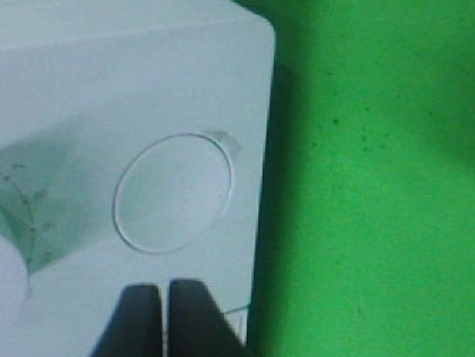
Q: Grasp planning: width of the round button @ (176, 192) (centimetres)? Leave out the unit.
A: 3.4
